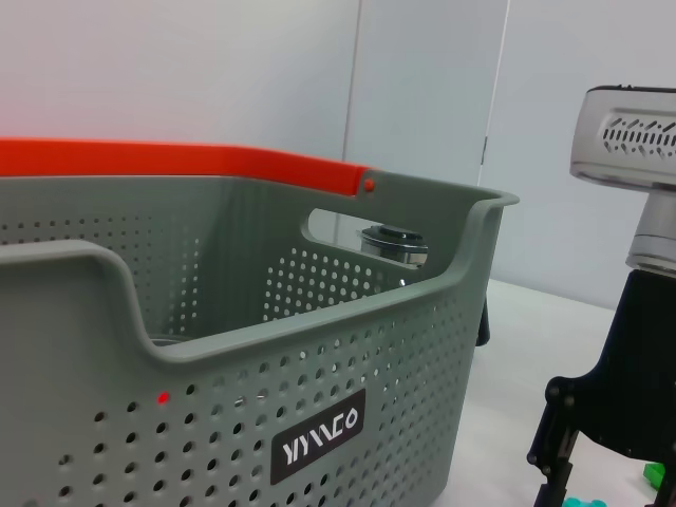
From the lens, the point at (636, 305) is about 295 millimeters away.
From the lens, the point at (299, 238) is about 500 millimeters away.
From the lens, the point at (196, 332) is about 519 millimeters away.
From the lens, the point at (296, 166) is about 497 millimeters away.
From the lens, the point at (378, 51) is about 667 millimeters away.
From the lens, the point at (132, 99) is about 457 millimeters away.
